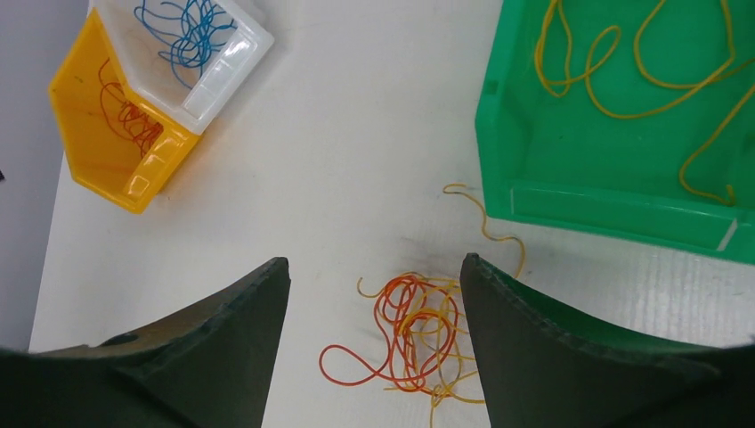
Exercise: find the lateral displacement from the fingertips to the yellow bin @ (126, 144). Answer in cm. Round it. Probably 28 centimeters to the left.
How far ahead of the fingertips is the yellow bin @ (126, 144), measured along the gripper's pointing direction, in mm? 258 millimeters along the approach axis.
